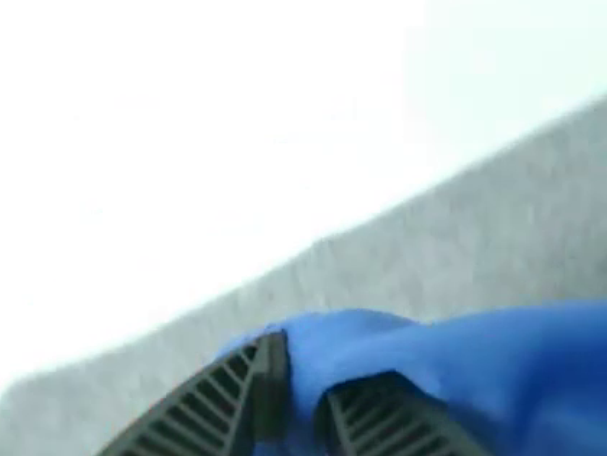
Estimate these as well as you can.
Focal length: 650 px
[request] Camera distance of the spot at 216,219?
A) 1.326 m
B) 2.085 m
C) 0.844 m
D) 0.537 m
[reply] D)
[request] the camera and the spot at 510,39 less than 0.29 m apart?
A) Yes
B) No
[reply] B)
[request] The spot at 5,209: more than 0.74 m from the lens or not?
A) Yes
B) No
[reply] B)
